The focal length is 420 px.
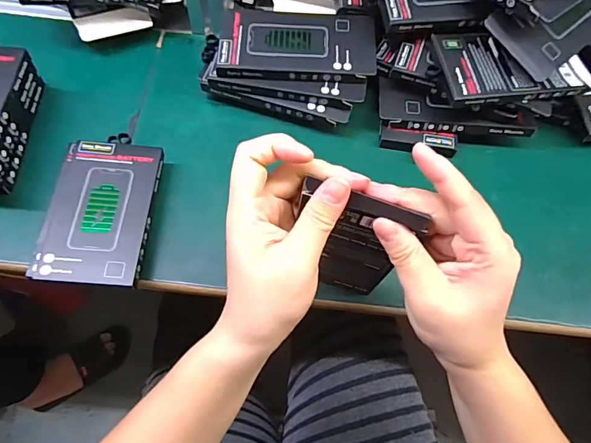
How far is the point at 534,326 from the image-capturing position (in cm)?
35.3

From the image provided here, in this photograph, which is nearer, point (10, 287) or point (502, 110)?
point (502, 110)

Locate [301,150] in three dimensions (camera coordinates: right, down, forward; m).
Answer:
(0.004, -0.040, 0.236)

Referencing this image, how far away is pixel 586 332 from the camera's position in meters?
0.357

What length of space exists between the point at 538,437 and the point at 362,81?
1.039 ft

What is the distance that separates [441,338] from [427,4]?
12.09 inches

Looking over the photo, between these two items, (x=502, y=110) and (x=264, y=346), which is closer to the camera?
(x=264, y=346)

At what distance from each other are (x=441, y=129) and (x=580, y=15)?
16.0 centimetres

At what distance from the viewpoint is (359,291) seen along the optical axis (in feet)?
1.161

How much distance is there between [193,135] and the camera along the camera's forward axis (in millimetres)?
424

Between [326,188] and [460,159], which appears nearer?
[326,188]

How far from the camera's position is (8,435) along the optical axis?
0.898 m

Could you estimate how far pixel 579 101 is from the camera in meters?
0.430

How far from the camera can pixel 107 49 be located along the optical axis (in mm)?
458

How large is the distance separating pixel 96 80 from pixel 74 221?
18.6 centimetres

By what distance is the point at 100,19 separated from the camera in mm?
436

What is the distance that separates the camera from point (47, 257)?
328 mm

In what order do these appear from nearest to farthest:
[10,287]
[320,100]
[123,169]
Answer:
[123,169] < [320,100] < [10,287]

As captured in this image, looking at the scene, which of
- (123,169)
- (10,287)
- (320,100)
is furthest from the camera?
(10,287)

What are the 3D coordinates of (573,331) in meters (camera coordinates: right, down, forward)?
(0.237, 0.093, 0.357)

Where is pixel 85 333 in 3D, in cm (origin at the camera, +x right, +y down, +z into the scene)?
(-53.3, 28.4, 105.6)

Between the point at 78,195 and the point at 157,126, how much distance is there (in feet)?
0.356

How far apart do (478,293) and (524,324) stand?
15.8cm
